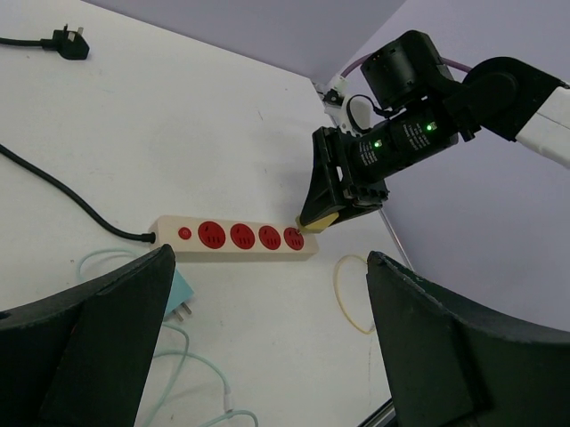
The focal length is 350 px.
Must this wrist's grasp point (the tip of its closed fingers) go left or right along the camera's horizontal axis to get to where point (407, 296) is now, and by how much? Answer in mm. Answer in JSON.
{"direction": "right", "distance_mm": 41}

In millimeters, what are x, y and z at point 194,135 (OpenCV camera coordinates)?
(-135, -122, 529)

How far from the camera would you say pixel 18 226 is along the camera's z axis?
0.326 m

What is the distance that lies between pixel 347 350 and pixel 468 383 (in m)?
0.477

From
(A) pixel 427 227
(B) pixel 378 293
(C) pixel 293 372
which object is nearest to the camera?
(B) pixel 378 293

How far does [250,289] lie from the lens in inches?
17.96

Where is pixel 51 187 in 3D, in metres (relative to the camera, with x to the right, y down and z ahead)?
(-0.243, -0.030, 0.361)

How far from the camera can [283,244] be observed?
49.2 cm

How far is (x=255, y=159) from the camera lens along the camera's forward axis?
0.592 m

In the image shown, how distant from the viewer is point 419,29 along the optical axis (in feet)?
2.491

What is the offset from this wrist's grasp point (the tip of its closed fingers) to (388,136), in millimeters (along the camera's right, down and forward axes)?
(118, -103, 223)

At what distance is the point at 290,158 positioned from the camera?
2.158 ft

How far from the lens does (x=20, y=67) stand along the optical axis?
0.406 meters

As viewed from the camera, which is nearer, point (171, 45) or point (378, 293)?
point (378, 293)

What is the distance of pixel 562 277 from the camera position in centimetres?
60.8

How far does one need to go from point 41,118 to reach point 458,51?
74.1 centimetres

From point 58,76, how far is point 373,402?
60.5 centimetres

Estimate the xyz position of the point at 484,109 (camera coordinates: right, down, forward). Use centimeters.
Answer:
(17.7, -9.3, 30.4)

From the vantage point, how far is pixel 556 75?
1.960ft

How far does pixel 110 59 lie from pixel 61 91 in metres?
0.107

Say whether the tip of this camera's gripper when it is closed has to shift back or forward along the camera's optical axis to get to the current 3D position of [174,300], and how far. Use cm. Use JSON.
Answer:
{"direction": "forward", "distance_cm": 20.8}

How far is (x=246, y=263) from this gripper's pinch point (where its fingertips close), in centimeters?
32.9

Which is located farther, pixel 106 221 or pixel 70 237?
pixel 106 221

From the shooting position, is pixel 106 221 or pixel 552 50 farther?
pixel 552 50

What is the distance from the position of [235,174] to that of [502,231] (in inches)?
20.60

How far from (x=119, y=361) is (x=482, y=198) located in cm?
74.2

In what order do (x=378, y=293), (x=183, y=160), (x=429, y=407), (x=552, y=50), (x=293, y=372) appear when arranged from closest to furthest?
(x=429, y=407) → (x=378, y=293) → (x=293, y=372) → (x=183, y=160) → (x=552, y=50)
